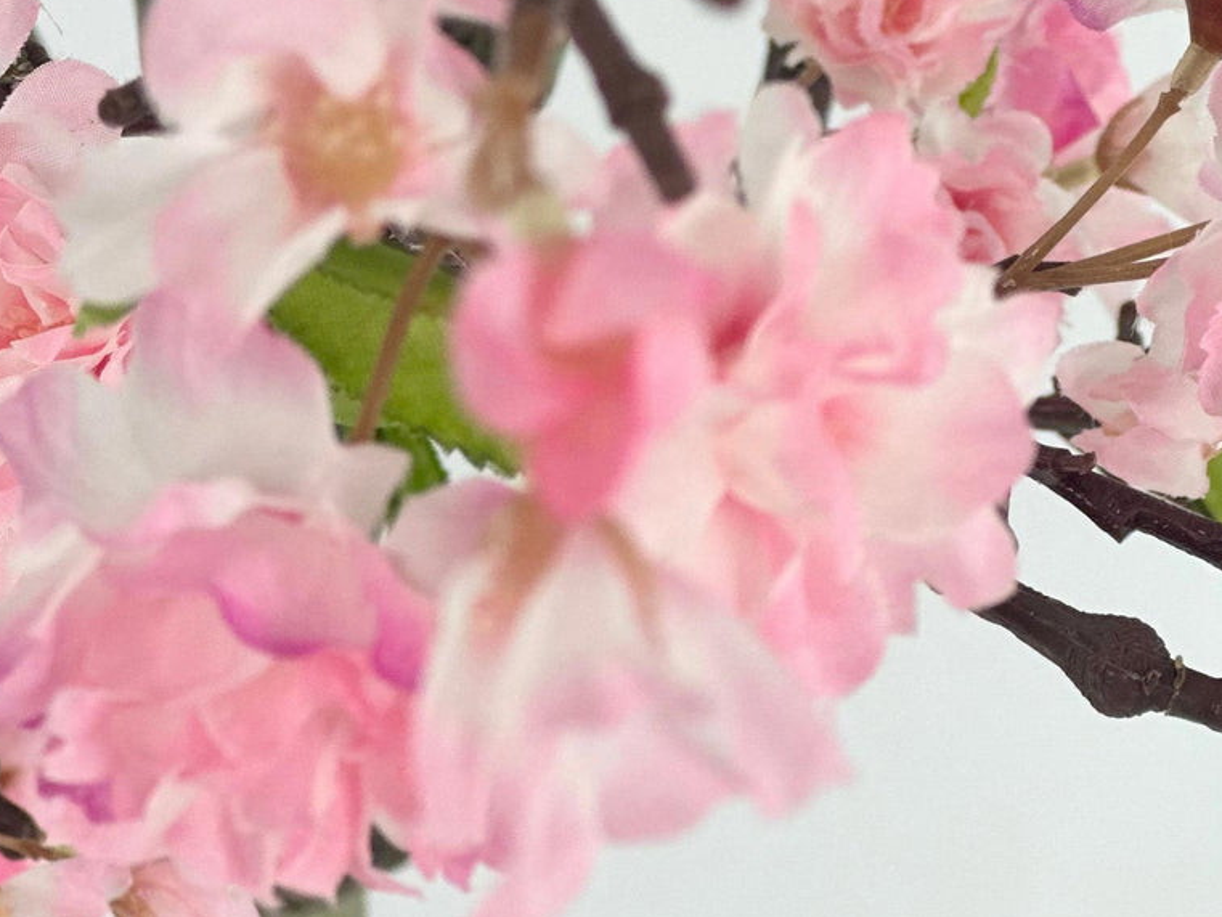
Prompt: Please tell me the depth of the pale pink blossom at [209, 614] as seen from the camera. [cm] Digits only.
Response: 27.0

